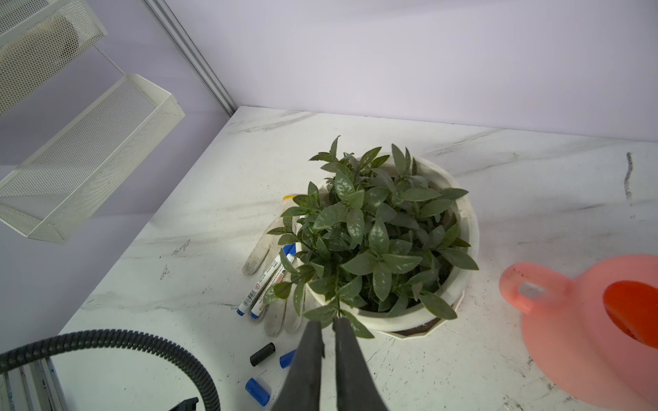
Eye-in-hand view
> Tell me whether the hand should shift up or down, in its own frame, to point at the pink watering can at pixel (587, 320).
down
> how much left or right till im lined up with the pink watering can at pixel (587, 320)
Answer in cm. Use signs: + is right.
18.2
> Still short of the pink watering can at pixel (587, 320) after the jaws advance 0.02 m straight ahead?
yes
